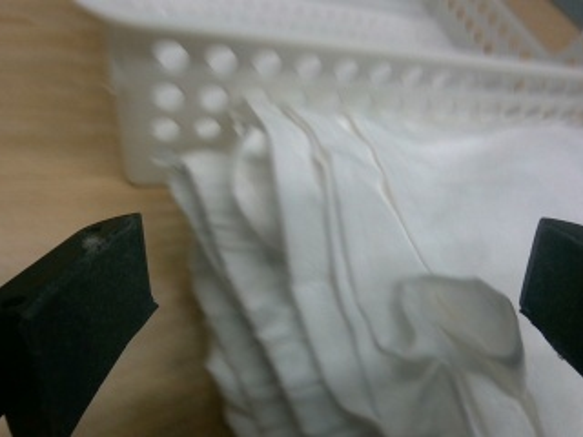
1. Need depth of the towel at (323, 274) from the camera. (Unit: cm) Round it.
11
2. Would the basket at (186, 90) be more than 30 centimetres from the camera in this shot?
no
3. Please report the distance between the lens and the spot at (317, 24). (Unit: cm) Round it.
28
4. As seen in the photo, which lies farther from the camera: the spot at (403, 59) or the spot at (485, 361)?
spot at (403, 59)
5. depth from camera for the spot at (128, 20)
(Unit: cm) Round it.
10
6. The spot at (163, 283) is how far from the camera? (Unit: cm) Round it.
15
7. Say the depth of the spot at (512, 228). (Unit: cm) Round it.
13
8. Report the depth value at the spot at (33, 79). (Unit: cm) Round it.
18
